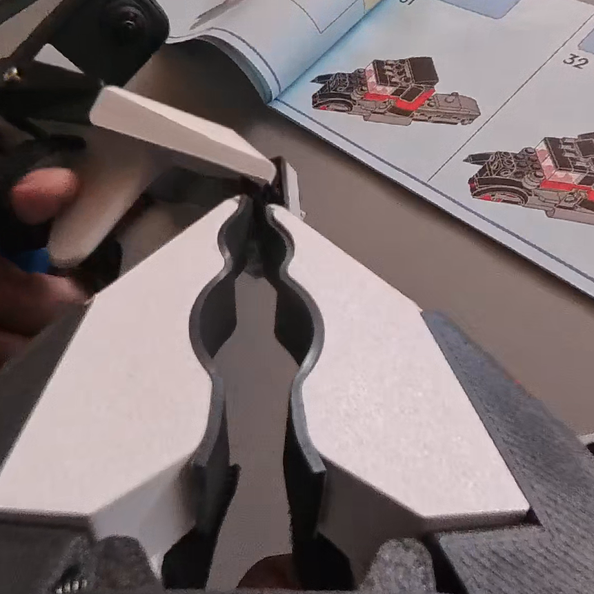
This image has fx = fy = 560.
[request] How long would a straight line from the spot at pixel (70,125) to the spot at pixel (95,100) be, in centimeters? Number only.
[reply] 1.7
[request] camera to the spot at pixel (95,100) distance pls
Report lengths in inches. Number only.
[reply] 6.6
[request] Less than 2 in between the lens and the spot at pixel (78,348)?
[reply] no
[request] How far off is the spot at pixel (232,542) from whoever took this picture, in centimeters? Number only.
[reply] 19.6
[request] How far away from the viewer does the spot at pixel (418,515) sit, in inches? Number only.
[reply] 2.7
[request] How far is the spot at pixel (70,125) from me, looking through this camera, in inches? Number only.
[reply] 7.0
